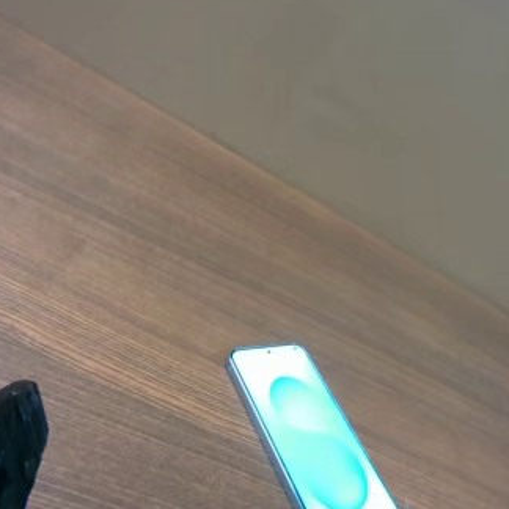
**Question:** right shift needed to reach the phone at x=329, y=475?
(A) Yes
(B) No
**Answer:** A

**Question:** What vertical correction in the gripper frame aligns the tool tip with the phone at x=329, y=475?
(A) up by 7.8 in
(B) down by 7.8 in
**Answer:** B

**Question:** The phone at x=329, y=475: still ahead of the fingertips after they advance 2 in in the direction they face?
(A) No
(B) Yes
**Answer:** B

